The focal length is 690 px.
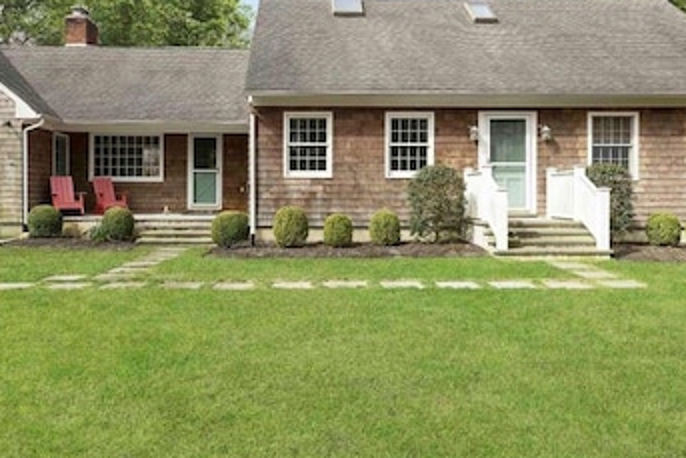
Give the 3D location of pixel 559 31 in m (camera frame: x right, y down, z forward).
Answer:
(5.49, -5.08, 17.59)

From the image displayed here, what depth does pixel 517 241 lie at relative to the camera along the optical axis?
13.3 meters

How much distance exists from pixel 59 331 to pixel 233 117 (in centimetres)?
1185

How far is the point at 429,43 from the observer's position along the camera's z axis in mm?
16812

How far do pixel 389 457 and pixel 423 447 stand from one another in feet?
0.78

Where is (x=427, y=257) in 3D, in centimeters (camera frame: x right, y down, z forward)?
(152, 50, 1276)

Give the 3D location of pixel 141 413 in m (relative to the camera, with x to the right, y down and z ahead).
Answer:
(-1.27, 1.15, 4.30)

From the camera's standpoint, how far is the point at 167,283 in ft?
31.1

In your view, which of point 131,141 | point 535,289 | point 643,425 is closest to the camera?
point 643,425

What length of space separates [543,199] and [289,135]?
5.84 metres

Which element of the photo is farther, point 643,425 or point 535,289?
point 535,289

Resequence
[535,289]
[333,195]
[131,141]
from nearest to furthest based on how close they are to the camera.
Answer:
[535,289]
[333,195]
[131,141]

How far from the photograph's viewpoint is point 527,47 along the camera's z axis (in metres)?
16.8

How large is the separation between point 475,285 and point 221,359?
4716mm

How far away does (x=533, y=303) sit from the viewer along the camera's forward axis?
316 inches

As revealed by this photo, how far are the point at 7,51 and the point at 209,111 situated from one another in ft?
24.8

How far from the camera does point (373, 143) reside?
15125mm

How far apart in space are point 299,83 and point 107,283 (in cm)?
692

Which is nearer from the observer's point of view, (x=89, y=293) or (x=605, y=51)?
(x=89, y=293)

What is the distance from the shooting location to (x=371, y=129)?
15099 millimetres

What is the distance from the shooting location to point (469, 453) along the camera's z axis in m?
3.80

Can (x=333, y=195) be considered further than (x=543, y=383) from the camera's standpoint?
Yes

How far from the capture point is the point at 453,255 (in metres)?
12.9
